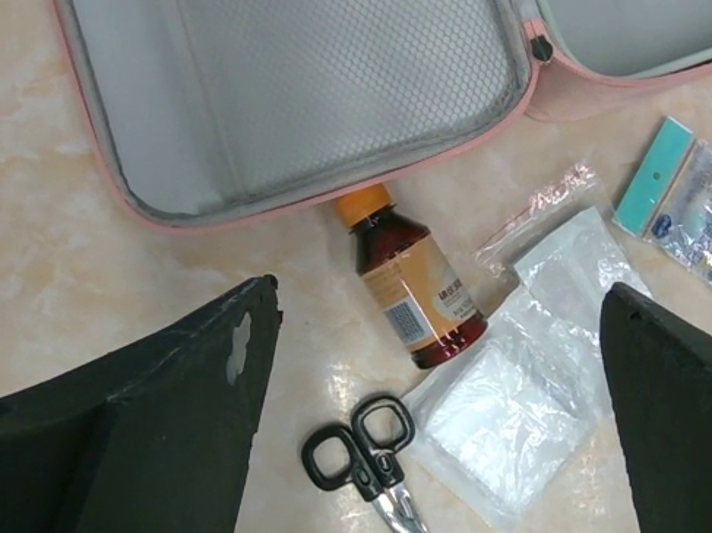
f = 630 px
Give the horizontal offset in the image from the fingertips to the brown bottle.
left: 0.9 cm
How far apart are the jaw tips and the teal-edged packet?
roughly 29.6 cm
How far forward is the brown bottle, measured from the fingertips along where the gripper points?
roughly 9.9 cm
